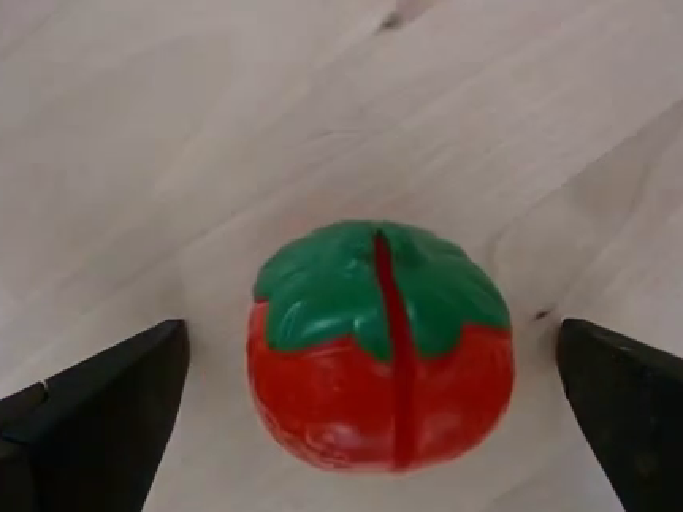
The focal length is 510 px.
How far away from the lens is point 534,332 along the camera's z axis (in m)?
0.11

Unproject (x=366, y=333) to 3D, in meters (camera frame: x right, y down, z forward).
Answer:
(0.003, 0.011, 0.071)

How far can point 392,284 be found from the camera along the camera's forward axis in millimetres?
74

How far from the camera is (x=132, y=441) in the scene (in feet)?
0.26

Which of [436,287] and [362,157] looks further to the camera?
[362,157]

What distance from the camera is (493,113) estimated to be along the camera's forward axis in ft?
0.36

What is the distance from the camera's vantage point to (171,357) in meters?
0.09

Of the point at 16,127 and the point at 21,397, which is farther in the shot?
the point at 16,127

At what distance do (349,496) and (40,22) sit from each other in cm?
12.1

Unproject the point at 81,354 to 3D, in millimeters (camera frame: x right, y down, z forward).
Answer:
(-56, 21, 108)

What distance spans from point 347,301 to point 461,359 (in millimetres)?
18

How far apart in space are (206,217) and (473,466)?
3.12 inches

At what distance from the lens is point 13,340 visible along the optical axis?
106 mm

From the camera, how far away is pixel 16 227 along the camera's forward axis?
10.4 cm

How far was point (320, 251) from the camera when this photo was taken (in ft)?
0.27

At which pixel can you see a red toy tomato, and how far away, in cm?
(379,346), 7.0 cm

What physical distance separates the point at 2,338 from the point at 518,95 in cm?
12.2
